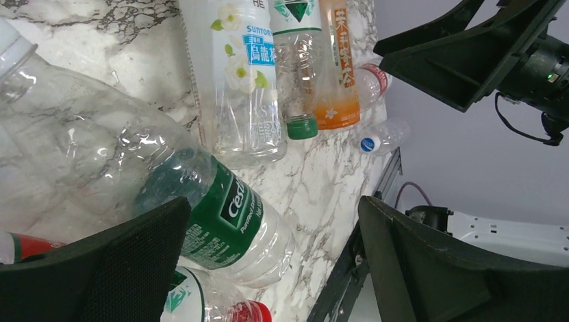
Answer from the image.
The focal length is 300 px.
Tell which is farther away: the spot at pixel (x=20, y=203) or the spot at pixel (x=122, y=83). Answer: spot at pixel (x=122, y=83)
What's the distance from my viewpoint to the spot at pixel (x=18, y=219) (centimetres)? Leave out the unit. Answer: 14.2
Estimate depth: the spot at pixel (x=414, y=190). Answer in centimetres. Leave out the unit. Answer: 84.4
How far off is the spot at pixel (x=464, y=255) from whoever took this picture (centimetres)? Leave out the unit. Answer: 7.4
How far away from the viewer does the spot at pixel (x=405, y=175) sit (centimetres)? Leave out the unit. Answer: 83.9
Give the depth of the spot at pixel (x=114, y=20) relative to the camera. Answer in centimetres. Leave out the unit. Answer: 18.1
